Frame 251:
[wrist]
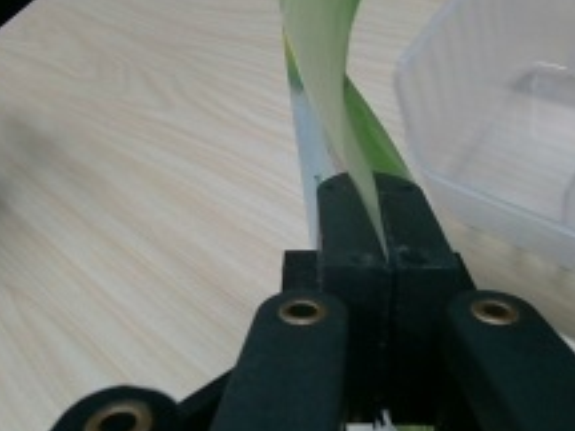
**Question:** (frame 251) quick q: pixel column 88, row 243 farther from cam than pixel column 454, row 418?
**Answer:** yes

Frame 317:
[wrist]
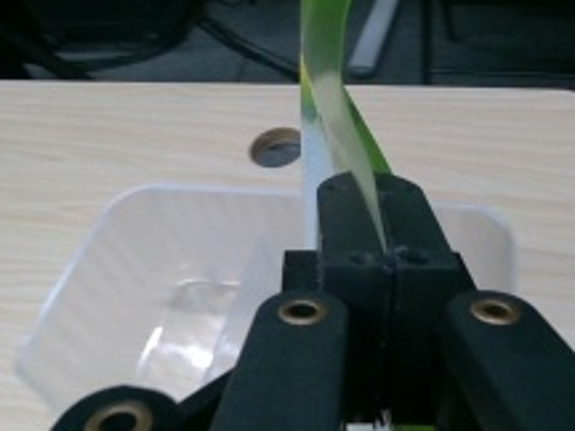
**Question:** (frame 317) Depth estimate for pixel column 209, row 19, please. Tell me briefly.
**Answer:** It's roughly 188.2 centimeters from the lens.

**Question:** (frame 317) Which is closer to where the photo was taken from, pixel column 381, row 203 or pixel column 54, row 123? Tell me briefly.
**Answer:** Pixel column 381, row 203, it seems.

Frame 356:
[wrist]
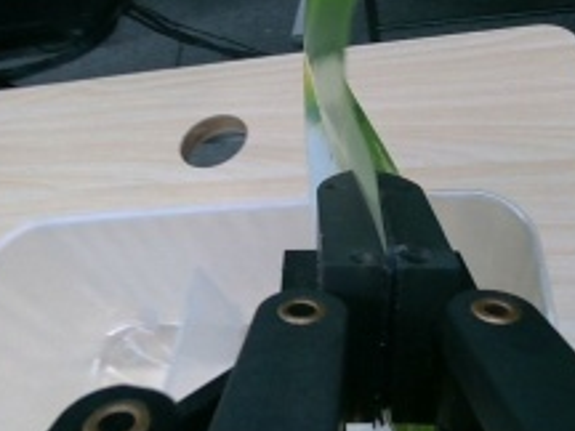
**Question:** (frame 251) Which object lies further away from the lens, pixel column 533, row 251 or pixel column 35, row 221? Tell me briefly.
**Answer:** Pixel column 35, row 221, it's more distant.

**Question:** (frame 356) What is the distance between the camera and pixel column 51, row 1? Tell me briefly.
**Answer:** About 158.3 centimeters.

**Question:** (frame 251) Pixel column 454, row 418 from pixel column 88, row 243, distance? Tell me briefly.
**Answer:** Straight line: 36.0 centimeters.

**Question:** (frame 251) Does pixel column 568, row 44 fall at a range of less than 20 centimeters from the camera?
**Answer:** no

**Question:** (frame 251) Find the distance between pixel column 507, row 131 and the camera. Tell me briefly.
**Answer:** That's 33.6 centimeters.

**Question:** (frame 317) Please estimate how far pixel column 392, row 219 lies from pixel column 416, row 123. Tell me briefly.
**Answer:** Close to 40.3 centimeters.

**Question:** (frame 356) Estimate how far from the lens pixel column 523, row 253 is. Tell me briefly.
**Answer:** The camera is 21.0 centimeters from pixel column 523, row 253.

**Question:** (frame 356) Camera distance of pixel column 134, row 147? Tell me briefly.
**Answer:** 42.6 centimeters or so.

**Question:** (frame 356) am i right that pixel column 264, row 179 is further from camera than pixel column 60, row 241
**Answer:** yes

